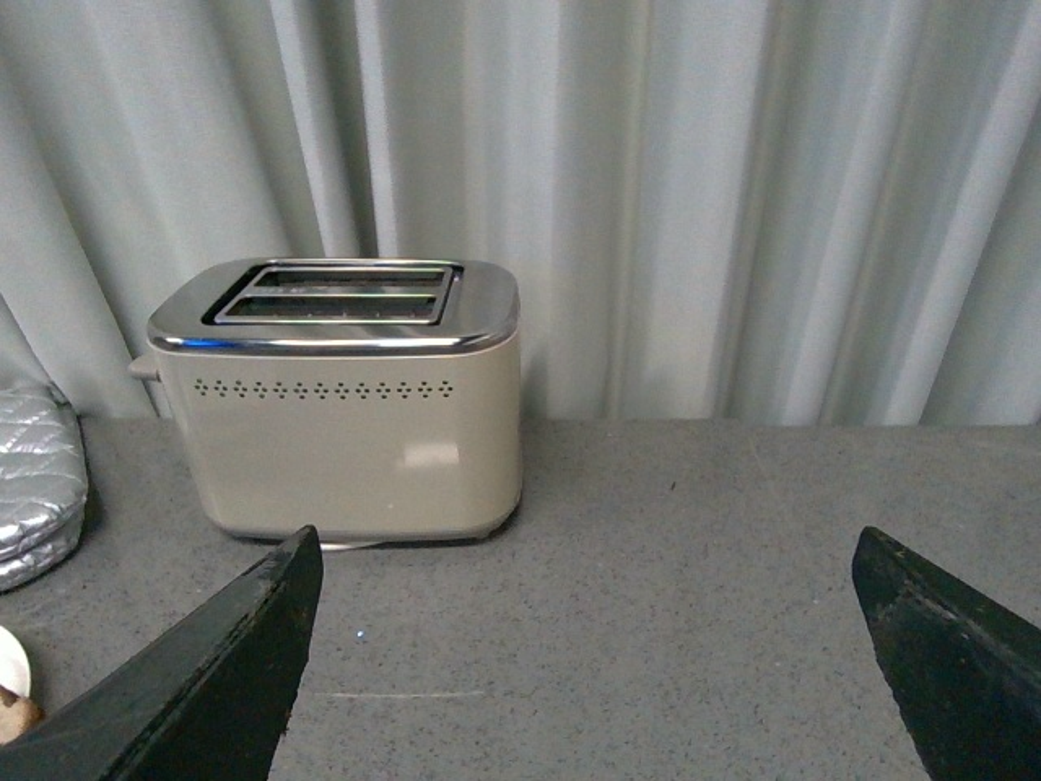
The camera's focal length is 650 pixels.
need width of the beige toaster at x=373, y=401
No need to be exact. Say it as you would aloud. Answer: twenty-three centimetres
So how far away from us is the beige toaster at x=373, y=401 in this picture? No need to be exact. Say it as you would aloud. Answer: forty-two centimetres
